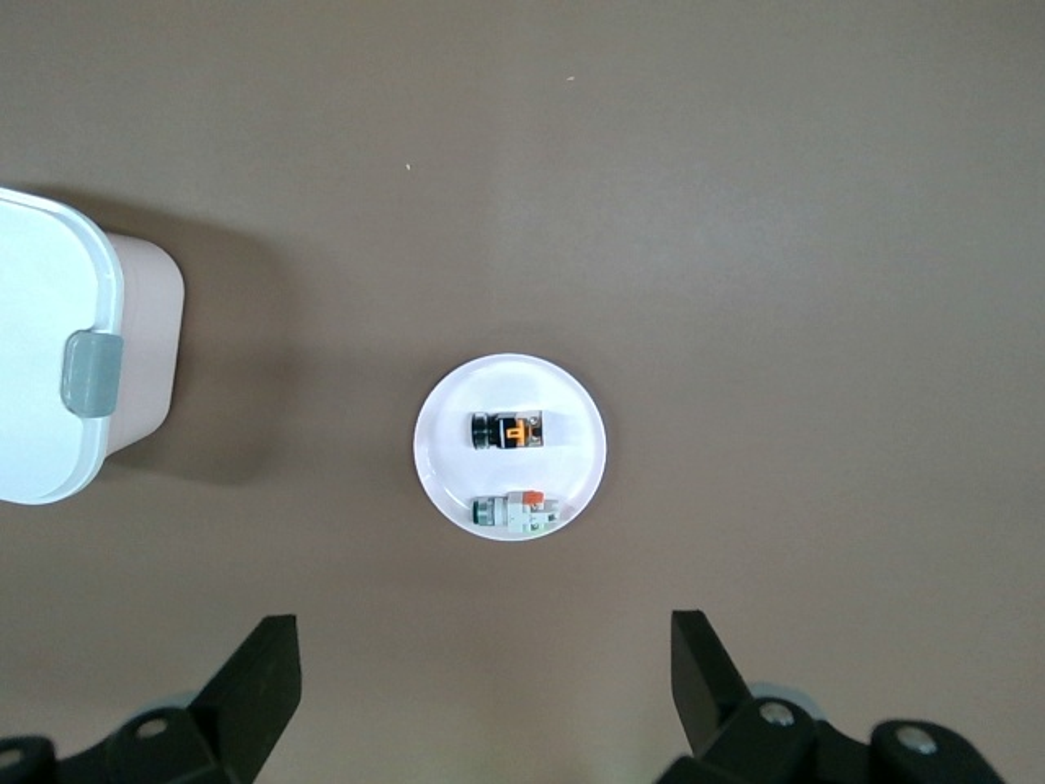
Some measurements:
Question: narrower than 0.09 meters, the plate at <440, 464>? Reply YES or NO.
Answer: NO

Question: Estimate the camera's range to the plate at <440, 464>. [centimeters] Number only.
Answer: 62.0

